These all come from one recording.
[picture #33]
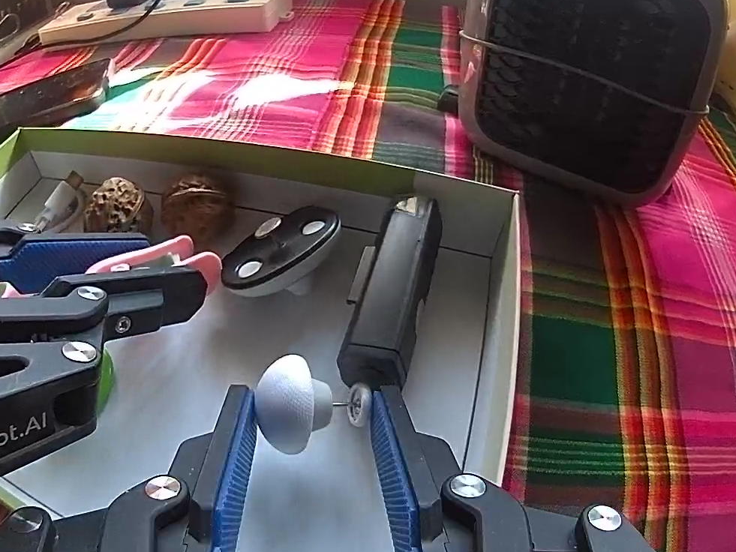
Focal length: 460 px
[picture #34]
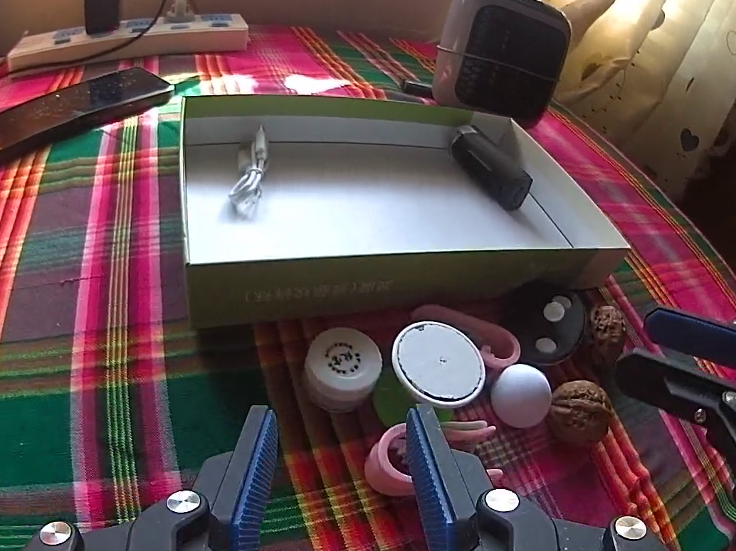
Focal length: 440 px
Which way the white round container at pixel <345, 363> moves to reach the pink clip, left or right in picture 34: right.
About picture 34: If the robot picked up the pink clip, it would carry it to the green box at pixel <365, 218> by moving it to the left in the frame.
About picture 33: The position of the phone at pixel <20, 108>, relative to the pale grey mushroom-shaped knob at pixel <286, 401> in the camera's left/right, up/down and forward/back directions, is 202 millimetres to the left, 154 millimetres up and 161 millimetres forward.
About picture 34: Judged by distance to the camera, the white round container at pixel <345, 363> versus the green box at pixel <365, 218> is closer.
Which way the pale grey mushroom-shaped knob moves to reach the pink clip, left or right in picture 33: left.
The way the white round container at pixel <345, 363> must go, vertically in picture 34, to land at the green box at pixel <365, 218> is up.
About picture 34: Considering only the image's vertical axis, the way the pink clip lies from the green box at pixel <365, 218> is down.
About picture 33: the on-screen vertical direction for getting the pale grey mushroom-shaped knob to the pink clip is up
